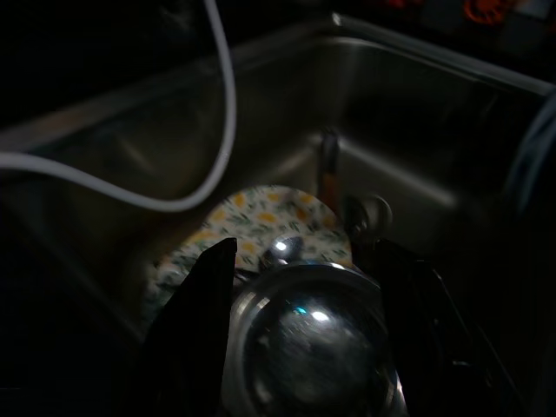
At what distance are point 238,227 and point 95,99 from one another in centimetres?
21.6

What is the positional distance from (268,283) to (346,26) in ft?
1.415

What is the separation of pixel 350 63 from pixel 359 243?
0.274 meters

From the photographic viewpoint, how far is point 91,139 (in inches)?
11.31

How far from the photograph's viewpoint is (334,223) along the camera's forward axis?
46.0cm

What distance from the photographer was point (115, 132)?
0.305 metres

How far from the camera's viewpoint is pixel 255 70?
1.394ft

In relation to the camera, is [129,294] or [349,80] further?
[349,80]

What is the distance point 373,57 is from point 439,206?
24.8 centimetres

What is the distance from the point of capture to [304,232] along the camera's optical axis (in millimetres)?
451

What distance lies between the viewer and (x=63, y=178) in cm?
25.3

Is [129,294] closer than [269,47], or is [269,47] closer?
[129,294]

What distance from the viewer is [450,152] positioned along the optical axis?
0.524 metres

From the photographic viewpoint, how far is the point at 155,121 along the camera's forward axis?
0.336 metres

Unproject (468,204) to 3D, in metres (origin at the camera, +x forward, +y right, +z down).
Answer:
(0.525, 0.288, -0.006)

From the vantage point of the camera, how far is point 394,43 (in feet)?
1.671

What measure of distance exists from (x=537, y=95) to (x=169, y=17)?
44.7 centimetres

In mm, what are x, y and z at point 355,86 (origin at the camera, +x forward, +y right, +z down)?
(550, 122, -193)

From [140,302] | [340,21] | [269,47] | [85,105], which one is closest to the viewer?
[85,105]

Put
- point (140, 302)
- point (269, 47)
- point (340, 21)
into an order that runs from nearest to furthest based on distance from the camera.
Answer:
point (140, 302) < point (269, 47) < point (340, 21)

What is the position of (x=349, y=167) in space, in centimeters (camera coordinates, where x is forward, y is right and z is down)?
(58.6, 11.9, -6.9)

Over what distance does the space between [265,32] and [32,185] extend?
326 millimetres

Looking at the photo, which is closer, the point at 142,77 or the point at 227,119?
the point at 142,77
